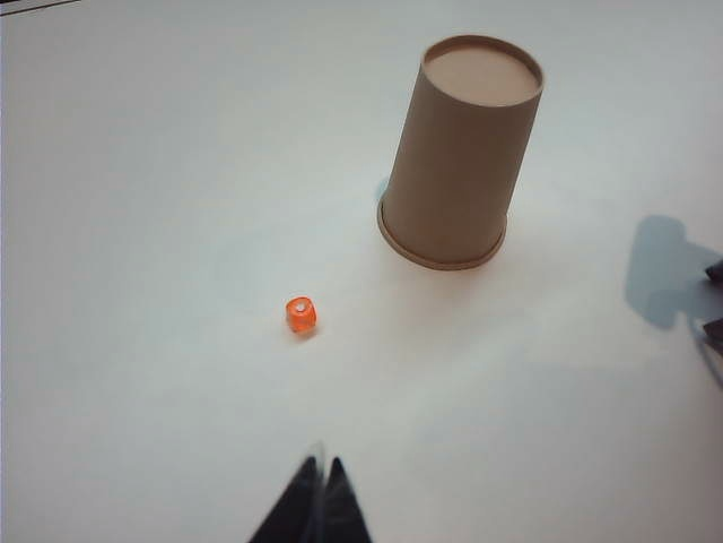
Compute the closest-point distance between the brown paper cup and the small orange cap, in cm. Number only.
6.0
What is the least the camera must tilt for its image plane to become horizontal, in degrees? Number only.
37
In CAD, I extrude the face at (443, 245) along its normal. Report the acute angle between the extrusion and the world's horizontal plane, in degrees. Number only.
7
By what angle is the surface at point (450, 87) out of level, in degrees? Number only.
8
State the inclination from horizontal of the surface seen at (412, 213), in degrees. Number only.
84
